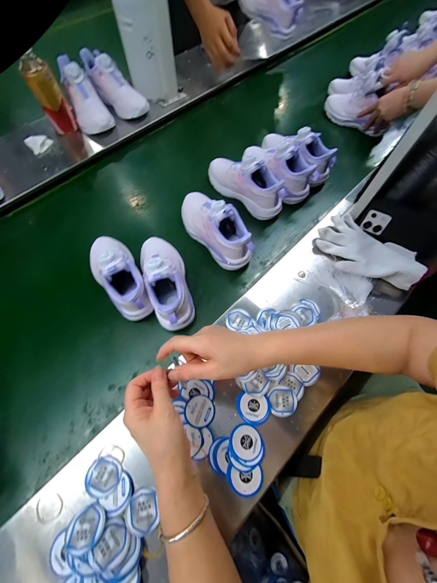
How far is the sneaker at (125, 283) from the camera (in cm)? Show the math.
Opposite edges: (98, 237), (140, 320)
Actual size parallel to the image plane ≈ 18.7 cm
Apparent size = √((140 - 98)² + (320 - 237)²) = 93 px
Focal length ≈ 240 px
Depth = focal length · actual size / apparent size = 240 · 18.7 / 93 = 48.3 cm
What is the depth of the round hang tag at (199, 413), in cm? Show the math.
Opposite edges: (199, 394), (199, 428)
Actual size parallel to the image plane ≈ 5.5 cm
Apparent size = 428 - 394 = 34 px
Depth = focal length · actual size / apparent size = 240 · 5.5 / 34 = 38.8 cm
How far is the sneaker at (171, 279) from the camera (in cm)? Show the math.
Opposite edges: (155, 237), (178, 330)
Actual size parallel to the image plane ≈ 19.2 cm
Apparent size = √((178 - 155)² + (330 - 237)²) = 96 px
Depth = focal length · actual size / apparent size = 240 · 19.2 / 96 = 48.0 cm
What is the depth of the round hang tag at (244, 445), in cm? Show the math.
Opposite edges: (245, 423), (245, 462)
Actual size parallel to the image plane ≈ 6.0 cm
Apparent size = 462 - 423 = 39 px
Depth = focal length · actual size / apparent size = 240 · 6.0 / 39 = 36.9 cm
